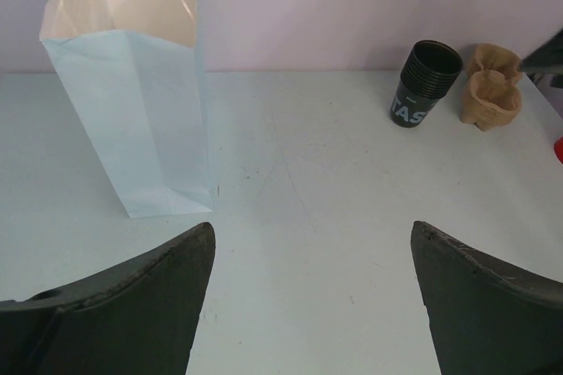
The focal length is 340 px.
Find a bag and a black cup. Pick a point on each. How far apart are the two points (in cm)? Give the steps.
Bag: at (124, 47), depth ≈ 26.4 cm
Black cup: at (439, 74), depth ≈ 54.0 cm
Gap in the image plane ≈ 35.9 cm
Depth gap = 54.0 - 26.4 = 27.6 cm
Total distance = √(gap in the image plane² + depth gap²) = √(35.9² + 27.6²) = 45.3 cm
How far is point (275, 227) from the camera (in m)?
0.489
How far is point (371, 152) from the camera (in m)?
0.604
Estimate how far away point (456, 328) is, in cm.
10.2
